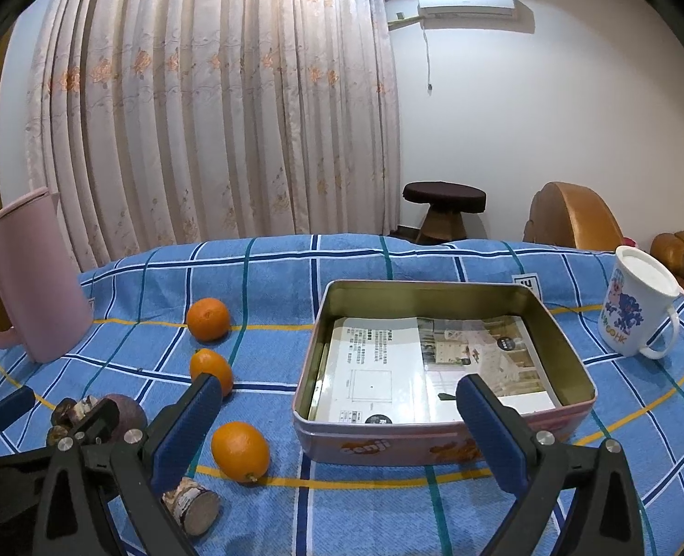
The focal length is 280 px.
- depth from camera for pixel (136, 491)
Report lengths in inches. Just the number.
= 1.4
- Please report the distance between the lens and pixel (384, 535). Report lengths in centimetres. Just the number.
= 10.3
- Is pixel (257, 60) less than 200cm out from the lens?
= Yes
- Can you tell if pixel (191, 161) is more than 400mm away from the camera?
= Yes
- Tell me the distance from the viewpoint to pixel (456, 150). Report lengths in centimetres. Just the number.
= 204.8
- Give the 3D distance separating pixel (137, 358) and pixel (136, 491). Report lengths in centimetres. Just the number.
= 26.1
